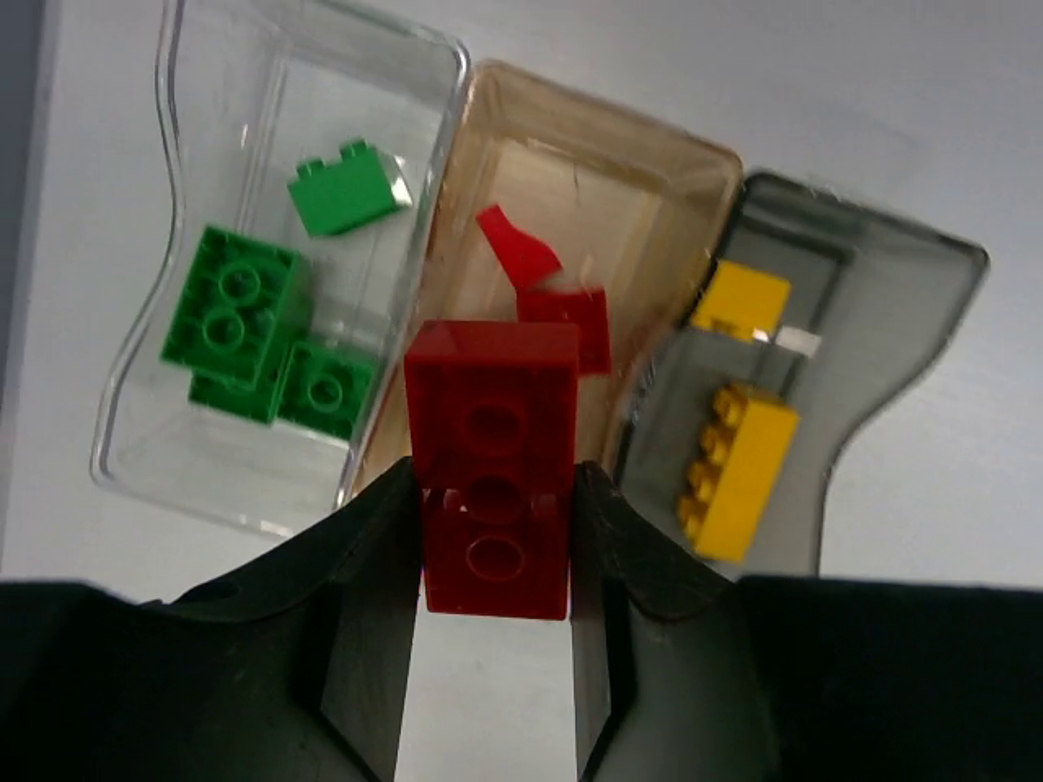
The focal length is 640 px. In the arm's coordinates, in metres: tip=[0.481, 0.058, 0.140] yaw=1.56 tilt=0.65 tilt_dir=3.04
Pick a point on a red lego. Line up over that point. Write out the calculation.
Red lego: at (492, 408)
Going straight down, the gripper lands at: (491, 473)
Gap right in the image: about 0.000 m
Gap up in the image: about 0.023 m
Image right, in the arm's axes = (cos(yaw), sin(yaw)) = (cos(1.56), sin(1.56)) = (0.011, 1.000)
Image up, in the arm's axes = (-sin(yaw), cos(yaw)) = (-1.000, 0.011)
Move = gap right * image right + gap up * image up = 0.000 * (0.011, 1.000) + 0.023 * (-1.000, 0.011) = (-0.023, 0.000) m
Target = tip + move = (0.481, 0.058) + (-0.023, 0.000) = (0.458, 0.058) m
Distance to move = sqrt((-0.023)^2 + 0.000^2) = 0.023 m
Lined up before moving (within 0.02 m)? 0.023 >= 0.02, so no
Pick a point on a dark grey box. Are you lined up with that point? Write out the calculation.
Dark grey box: at (872, 316)
Going straight down, the gripper lands at: (491, 473)
Gap right in the image: about 0.146 m
Gap up in the image: about 0.027 m
Image right, in the arm's axes = (cos(yaw), sin(yaw)) = (cos(1.56), sin(1.56)) = (0.011, 1.000)
Image up, in the arm's axes = (-sin(yaw), cos(yaw)) = (-1.000, 0.011)
Move = gap right * image right + gap up * image up = 0.146 * (0.011, 1.000) + 0.027 * (-1.000, 0.011) = (-0.025, 0.146) m
Target = tip + move = (0.481, 0.058) + (-0.025, 0.146) = (0.456, 0.204) m
Distance to move = sqrt((-0.025)^2 + 0.146^2) = 0.148 m
Lined up (within 0.02 m)? 0.148 >= 0.02, so no
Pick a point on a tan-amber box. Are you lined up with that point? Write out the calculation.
Tan-amber box: at (611, 188)
Going straight down, the gripper lands at: (491, 473)
Gap right in the image: about 0.048 m
Gap up in the image: about 0.074 m
Image right, in the arm's axes = (cos(yaw), sin(yaw)) = (cos(1.56), sin(1.56)) = (0.011, 1.000)
Image up, in the arm's axes = (-sin(yaw), cos(yaw)) = (-1.000, 0.011)
Move = gap right * image right + gap up * image up = 0.048 * (0.011, 1.000) + 0.074 * (-1.000, 0.011) = (-0.073, 0.049) m
Target = tip + move = (0.481, 0.058) + (-0.073, 0.049) = (0.408, 0.107) m
Distance to move = sqrt((-0.073)^2 + 0.049^2) = 0.088 m
Lined up (within 0.02 m)? 0.088 >= 0.02, so no
